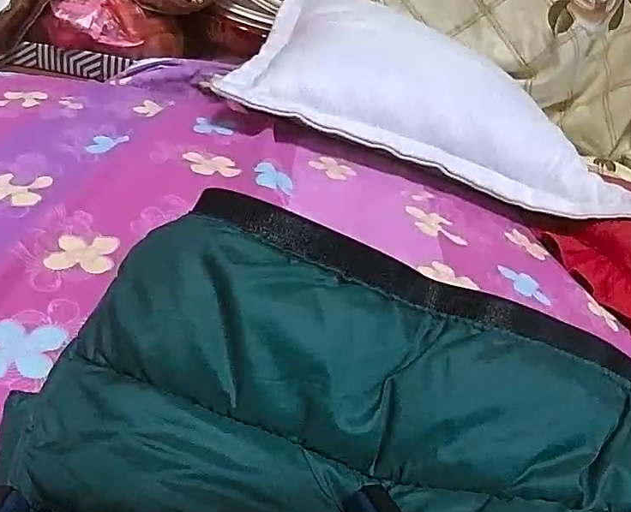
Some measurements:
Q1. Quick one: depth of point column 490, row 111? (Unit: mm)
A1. 489 millimetres

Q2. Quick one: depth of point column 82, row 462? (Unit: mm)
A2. 109 millimetres

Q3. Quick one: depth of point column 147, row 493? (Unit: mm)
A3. 106 millimetres

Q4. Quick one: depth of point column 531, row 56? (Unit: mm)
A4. 700 millimetres

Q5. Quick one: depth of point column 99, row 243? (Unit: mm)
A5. 266 millimetres

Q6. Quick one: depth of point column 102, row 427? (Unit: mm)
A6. 116 millimetres

